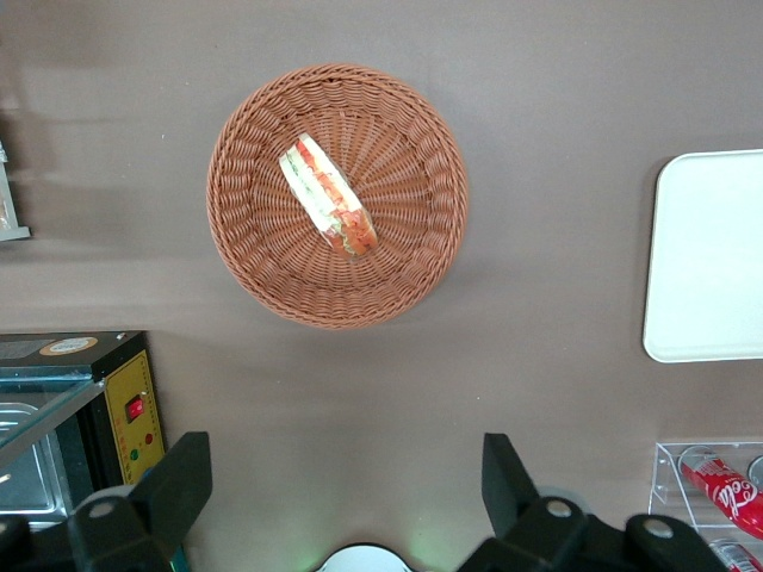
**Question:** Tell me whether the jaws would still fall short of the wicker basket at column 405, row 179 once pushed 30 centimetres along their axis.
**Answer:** yes

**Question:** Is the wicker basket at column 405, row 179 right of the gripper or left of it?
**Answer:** right

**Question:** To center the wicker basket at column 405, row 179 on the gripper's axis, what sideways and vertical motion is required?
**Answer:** right by 4.0 centimetres, up by 12.0 centimetres

